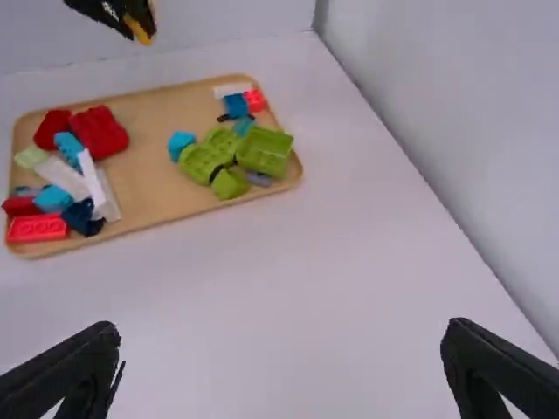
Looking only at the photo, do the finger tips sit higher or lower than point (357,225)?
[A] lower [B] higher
[A]
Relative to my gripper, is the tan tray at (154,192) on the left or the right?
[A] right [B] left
[B]
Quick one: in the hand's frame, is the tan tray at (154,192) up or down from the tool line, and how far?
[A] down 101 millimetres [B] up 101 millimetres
[A]
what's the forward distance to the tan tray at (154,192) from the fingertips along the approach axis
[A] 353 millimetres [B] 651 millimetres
[A]
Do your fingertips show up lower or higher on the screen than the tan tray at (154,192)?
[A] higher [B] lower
[B]
